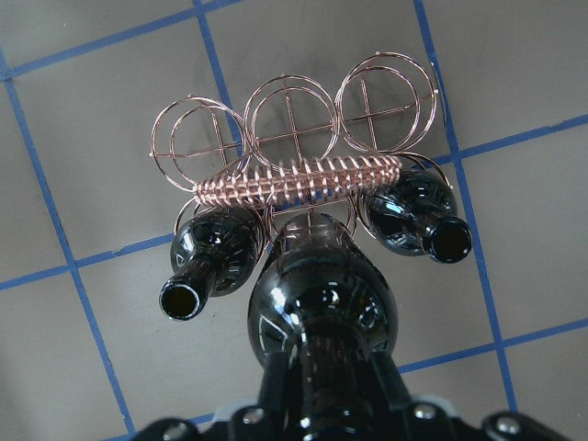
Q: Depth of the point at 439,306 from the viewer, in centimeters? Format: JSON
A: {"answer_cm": 51.7}
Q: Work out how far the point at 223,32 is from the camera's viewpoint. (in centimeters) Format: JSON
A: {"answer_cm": 48.0}
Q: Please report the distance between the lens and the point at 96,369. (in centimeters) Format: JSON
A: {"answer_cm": 54.5}
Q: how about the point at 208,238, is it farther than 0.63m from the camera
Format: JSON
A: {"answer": false}
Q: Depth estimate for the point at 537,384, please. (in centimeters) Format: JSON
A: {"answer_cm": 52.6}
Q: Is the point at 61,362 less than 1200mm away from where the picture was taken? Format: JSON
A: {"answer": true}
